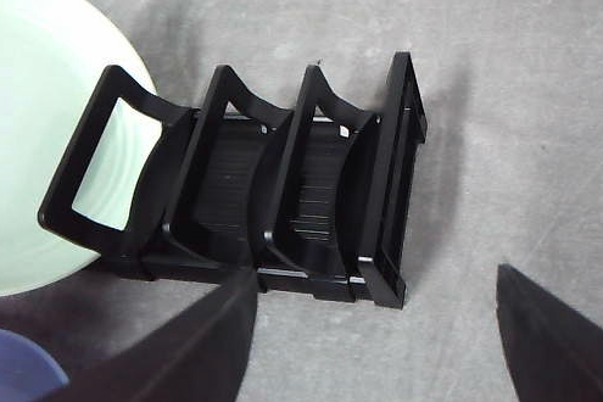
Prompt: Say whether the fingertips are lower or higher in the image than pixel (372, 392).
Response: higher

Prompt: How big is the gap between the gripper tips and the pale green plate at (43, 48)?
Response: ~34 cm

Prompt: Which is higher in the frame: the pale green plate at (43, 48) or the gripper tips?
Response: the pale green plate at (43, 48)

